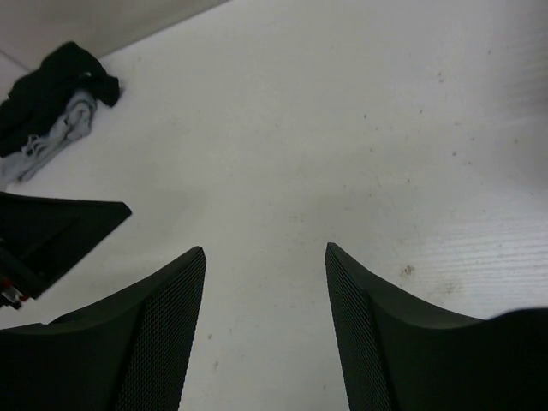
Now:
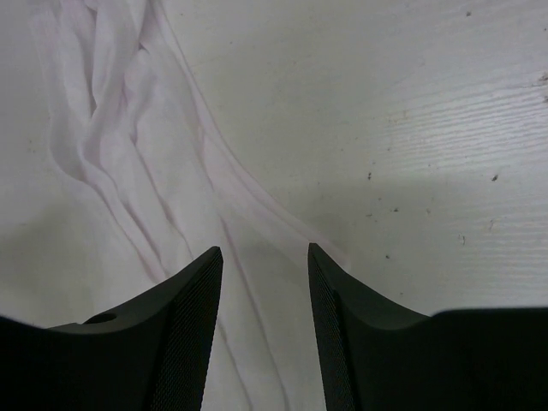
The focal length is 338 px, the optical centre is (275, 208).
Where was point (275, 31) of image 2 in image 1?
[328, 63]
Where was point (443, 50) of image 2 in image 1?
[400, 66]
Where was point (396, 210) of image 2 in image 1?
[377, 128]
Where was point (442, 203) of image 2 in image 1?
[398, 122]
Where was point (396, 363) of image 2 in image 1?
on the gripper
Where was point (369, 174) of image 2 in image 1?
[365, 114]
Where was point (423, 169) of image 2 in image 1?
[390, 110]
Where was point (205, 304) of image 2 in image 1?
on the gripper
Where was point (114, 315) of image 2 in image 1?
on the gripper
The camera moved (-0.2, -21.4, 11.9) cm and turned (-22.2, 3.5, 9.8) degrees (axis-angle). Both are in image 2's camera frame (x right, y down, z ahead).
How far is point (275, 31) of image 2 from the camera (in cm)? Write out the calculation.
Same point in image 1: (328, 63)
Lens distortion: small
With the camera's turn undone = (328, 63) rotated by (22.2, -3.5, -9.8) degrees = (273, -141)
Parallax in y = -141 - 31 = -172 px
Pixels from centre = -141 - 208 = -349 px
Depth = (focal length * move down - pixels from centre * move ahead) / parallax = (338 * (-21.4) - (-349) * 11.9) / (-172) = (-7233.2 - (-4153.1)) / (-172) = -3080.1 / (-172) = 17.9 cm
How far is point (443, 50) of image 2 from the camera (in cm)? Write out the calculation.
Same point in image 1: (400, 66)
Lens distortion: small
With the camera's turn undone = (400, 66) rotated by (22.2, -3.5, -9.8) degrees = (365, -150)
Parallax in y = -150 - 50 = -200 px
Pixels from centre = -150 - 208 = -358 px
Depth = (focal length * move down - pixels from centre * move ahead) / parallax = (338 * (-21.4) - (-358) * 11.9) / (-200) = (-7233.2 - (-4260.2)) / (-200) = -2973 / (-200) = 14.9 cm
